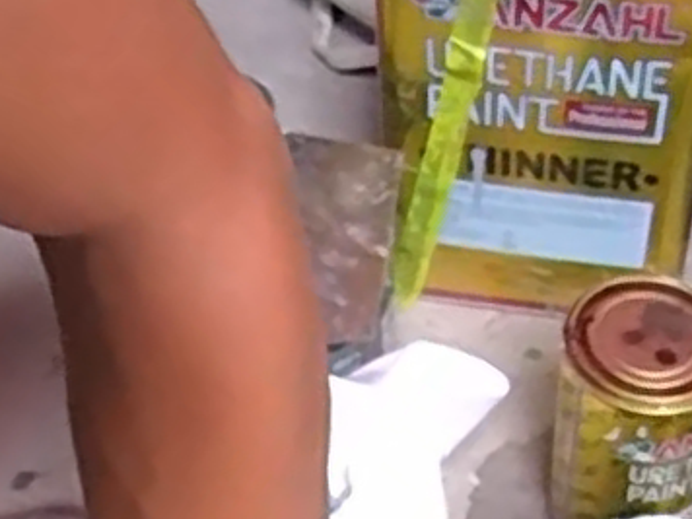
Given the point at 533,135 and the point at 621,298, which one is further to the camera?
the point at 533,135

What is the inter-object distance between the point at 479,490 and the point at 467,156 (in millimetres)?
163

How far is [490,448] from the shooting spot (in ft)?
1.97

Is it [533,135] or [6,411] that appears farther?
[6,411]

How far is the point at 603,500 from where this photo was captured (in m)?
0.50

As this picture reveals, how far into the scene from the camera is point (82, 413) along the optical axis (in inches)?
12.96

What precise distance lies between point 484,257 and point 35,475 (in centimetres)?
24.8

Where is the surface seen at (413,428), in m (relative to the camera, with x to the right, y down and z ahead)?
(0.030, 0.074, 0.532)

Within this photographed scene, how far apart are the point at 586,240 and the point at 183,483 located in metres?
0.34

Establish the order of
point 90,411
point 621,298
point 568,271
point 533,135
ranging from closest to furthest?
1. point 90,411
2. point 621,298
3. point 533,135
4. point 568,271

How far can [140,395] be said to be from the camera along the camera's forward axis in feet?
0.99

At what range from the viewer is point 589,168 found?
0.57 m

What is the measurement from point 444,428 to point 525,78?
162 mm

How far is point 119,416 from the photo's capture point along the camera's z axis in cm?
31.3

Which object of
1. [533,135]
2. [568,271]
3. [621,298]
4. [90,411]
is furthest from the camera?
[568,271]

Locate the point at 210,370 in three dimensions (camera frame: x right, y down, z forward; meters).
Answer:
(-0.032, 0.026, 0.294)

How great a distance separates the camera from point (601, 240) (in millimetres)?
601

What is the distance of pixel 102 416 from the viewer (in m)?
0.32

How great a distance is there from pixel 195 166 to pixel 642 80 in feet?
0.98

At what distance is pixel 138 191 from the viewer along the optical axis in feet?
0.91

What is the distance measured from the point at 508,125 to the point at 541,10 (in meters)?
0.07

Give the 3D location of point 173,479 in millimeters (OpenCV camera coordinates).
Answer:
(-42, 54, 309)
